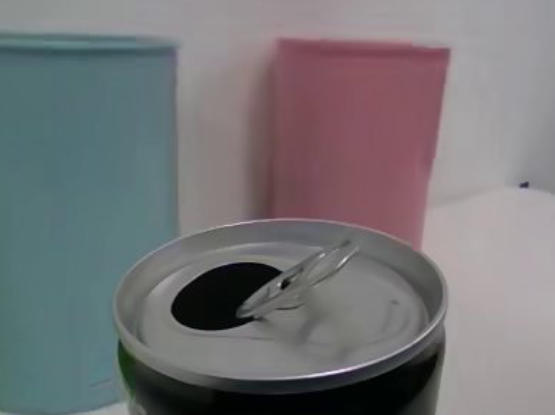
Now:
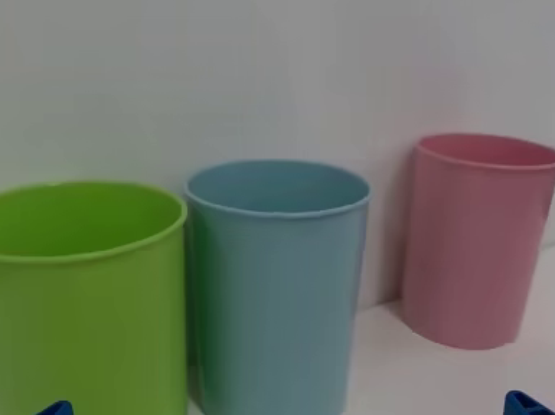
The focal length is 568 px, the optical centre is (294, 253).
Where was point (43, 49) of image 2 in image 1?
out of view
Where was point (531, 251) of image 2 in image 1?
[422, 169]
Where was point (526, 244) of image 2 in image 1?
[416, 158]
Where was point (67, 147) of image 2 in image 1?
out of view
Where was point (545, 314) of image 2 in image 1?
[448, 260]
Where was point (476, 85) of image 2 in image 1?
out of view
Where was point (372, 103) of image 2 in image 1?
out of view
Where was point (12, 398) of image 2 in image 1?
out of view
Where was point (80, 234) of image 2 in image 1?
out of view
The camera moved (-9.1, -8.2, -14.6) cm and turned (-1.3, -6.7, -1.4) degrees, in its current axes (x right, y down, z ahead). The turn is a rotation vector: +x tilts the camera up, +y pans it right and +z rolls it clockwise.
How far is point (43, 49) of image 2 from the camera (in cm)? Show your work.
Same point in image 1: out of view, so can't triangulate
Depth by eye ≈ 44.2 cm
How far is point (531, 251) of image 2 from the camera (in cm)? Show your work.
Same point in image 1: (422, 169)
Lens distortion: small
Without the rotation = (422, 169) rotated by (1.3, 6.7, 1.4) degrees = (497, 157)
Parallax in y = 157 − 251 = -94 px
Pixels from centre = 157 − 253 = -96 px
Depth = (focal length × move down − pixels from centre × move ahead) ÷ parallax = (568 × (-8.2) − (-96) × (-14.6)) ÷ (-94) = (-4657.6 − 1401.6) ÷ (-94) = -6059.2 ÷ (-94) = 64.5 cm
